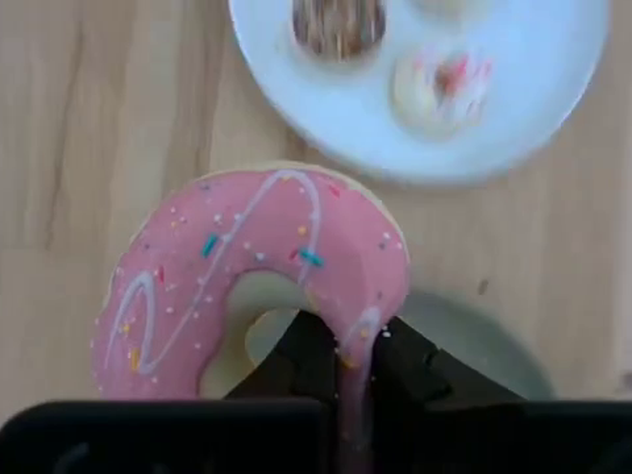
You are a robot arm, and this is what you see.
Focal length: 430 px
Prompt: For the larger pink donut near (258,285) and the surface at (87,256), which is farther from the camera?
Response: the surface at (87,256)

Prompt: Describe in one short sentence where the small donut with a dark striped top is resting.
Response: It is resting on a white plate.

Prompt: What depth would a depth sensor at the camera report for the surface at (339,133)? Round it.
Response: roughly 22 centimetres

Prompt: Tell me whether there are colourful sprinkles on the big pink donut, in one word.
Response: Yes

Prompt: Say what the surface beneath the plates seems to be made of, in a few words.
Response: Light brown wood

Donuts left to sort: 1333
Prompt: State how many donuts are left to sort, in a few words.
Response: 1333 donuts

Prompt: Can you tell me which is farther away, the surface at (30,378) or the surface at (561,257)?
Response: the surface at (561,257)

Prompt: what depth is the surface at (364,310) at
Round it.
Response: roughly 8 centimetres

